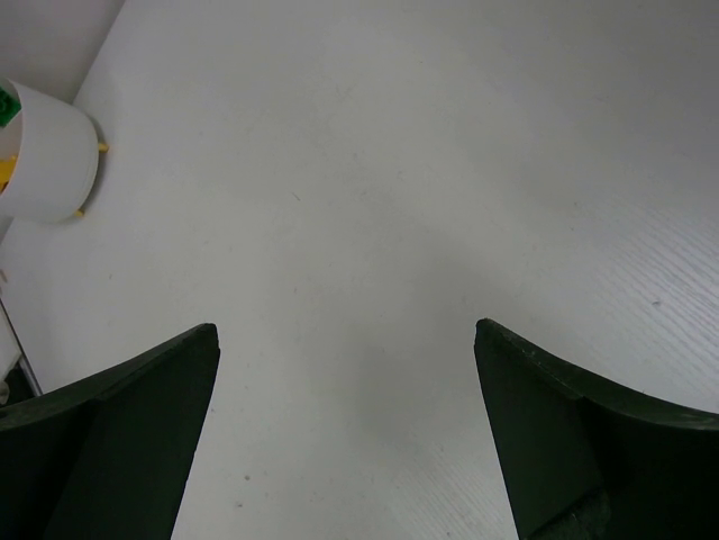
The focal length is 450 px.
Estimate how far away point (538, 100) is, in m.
0.299
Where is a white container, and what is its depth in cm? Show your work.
Pixel: (48, 188)
Edge pixels: (48, 221), (50, 97)
Size in the image = sqrt((50 - 48)**2 + (221 - 97)**2) = 124 px
True size ~ 14.0 cm
Distance from the camera = focal length * true size / size in the image = 450 * 14.0 / 124 = 50.8 cm
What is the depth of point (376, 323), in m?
0.343
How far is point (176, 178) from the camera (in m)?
0.470
